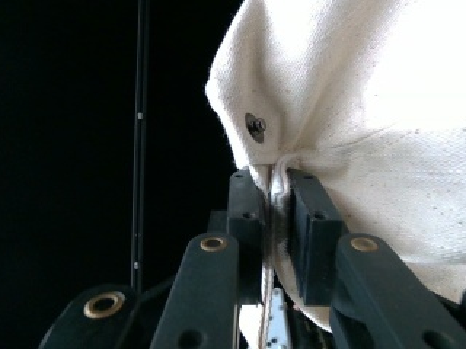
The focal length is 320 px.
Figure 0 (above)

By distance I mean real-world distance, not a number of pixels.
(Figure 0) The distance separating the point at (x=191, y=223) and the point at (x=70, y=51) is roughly 74.7 cm.
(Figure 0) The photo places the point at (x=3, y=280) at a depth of 108.8 cm.
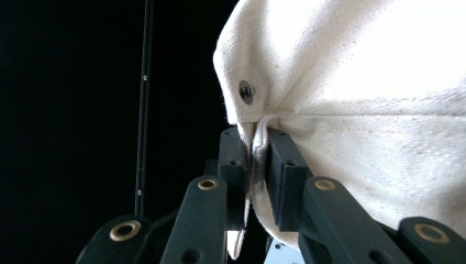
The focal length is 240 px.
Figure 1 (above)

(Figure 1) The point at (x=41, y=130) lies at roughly 101.0 cm from the camera.
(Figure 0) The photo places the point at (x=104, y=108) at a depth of 114.0 cm.
